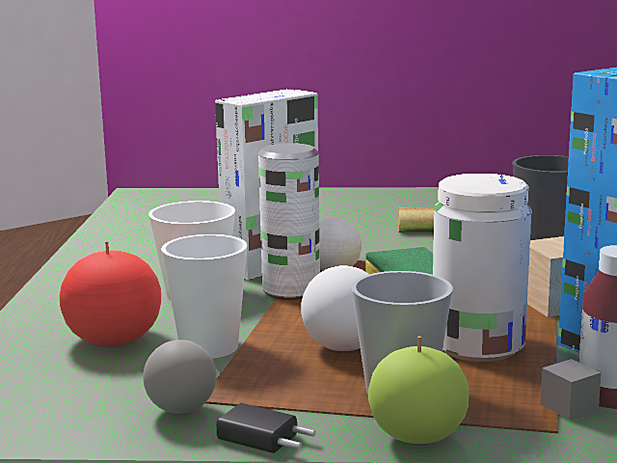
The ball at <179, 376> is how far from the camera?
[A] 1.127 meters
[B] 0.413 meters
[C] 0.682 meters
C
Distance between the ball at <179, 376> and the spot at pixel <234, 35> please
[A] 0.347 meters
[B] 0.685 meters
B
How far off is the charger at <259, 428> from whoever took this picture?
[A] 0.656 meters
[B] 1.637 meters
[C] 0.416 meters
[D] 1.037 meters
A
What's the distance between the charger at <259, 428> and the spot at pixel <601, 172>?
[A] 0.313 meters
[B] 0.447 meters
A
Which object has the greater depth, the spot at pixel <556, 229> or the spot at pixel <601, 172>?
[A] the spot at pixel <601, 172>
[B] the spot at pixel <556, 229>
B
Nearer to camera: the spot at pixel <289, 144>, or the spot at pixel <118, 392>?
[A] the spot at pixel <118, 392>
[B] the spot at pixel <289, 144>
A
